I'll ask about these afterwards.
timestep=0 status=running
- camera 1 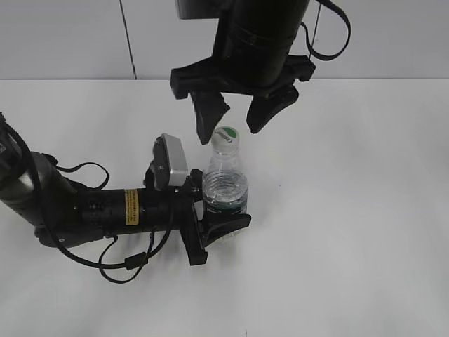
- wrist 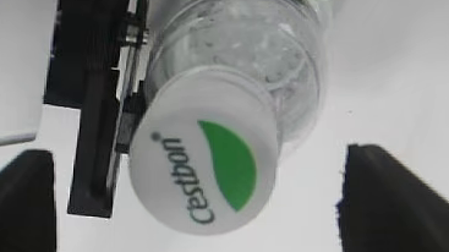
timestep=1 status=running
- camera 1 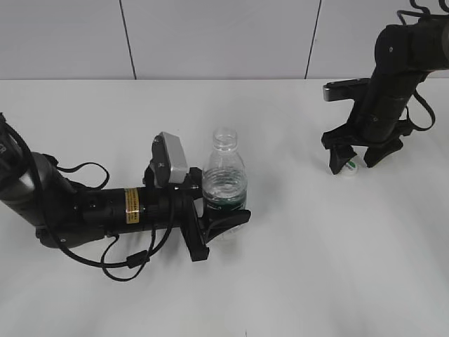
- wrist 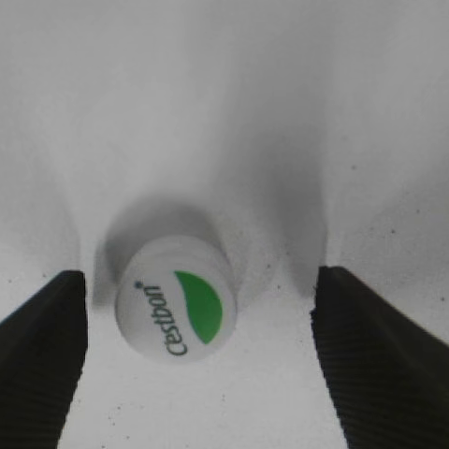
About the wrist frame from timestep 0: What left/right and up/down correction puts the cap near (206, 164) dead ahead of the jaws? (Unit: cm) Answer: 0.1 right and 0.2 up
